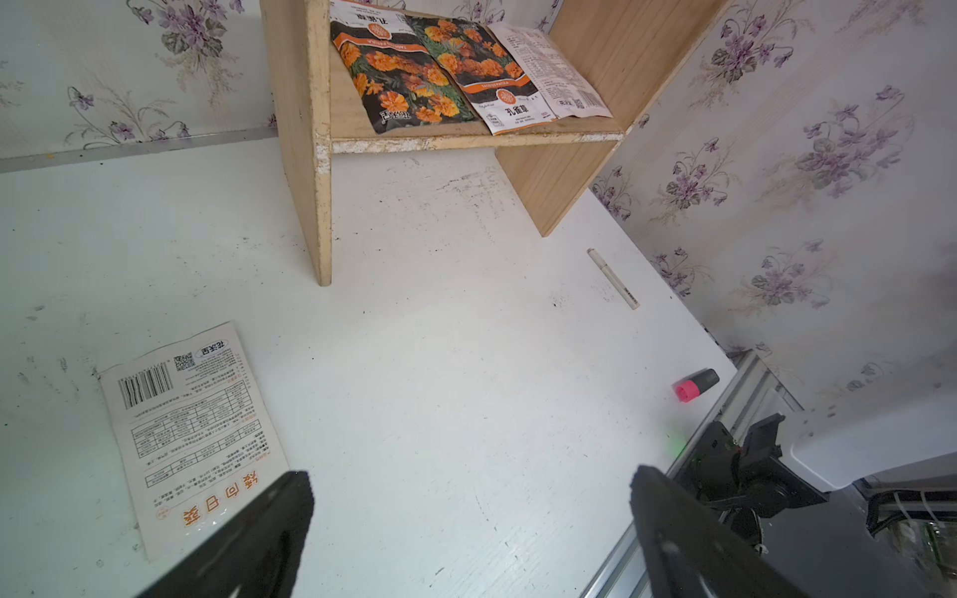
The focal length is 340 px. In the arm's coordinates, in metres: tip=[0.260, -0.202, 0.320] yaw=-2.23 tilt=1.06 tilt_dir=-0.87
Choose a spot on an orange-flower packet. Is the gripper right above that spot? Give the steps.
Orange-flower packet: at (410, 96)
Going straight down, the gripper lands at: (368, 508)
Gap right in the picture: about -0.031 m, after correcting for the viewing angle (in raw pixels, the point is right of the landing spot)
Gap up in the picture: about 0.304 m
Picture right, in the arm's axes = (cos(yaw), sin(yaw)) = (cos(-2.23), sin(-2.23)) = (-0.612, -0.790)
Picture up, in the arm's axes = (-sin(yaw), cos(yaw)) = (0.790, -0.612)
Move = gap right * picture right + gap up * picture up = -0.031 * (-0.612, -0.790) + 0.304 * (0.790, -0.612) = (0.259, -0.162) m
New position = tip + move = (0.260, -0.202) + (0.259, -0.162) = (0.519, -0.364) m
Distance to move = sqrt(0.259^2 + (-0.162)^2) = 0.305 m
Lined up (within 0.02 m)? 0.305 >= 0.02, so no
